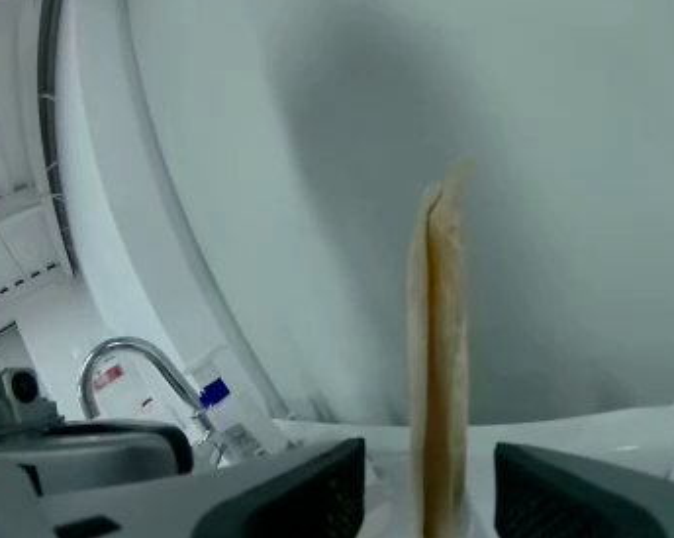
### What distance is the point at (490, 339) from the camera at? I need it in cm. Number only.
29

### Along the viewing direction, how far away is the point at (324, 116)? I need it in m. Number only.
0.35

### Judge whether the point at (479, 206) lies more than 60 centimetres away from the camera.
no

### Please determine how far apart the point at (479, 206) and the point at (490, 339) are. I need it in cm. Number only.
15

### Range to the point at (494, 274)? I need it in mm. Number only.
266

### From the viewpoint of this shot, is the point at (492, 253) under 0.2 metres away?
no

